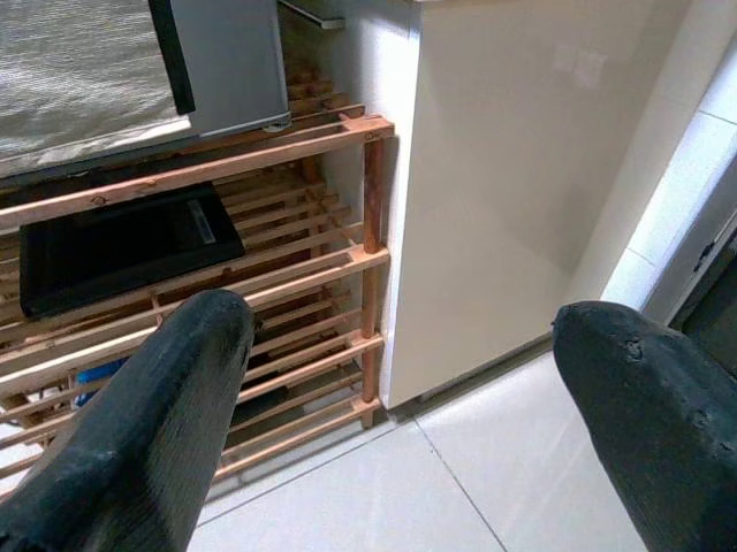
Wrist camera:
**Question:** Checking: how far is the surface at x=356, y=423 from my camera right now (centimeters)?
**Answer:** ~92.7 cm.

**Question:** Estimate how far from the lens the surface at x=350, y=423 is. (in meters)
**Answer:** ~0.927 m.

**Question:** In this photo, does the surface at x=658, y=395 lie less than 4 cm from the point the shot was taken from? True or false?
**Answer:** False.

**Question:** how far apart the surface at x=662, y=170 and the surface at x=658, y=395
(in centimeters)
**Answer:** ~96.2 cm.

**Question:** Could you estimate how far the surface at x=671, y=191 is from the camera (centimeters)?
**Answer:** ~84.3 cm.

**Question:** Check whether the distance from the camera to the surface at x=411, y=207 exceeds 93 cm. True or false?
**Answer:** False.

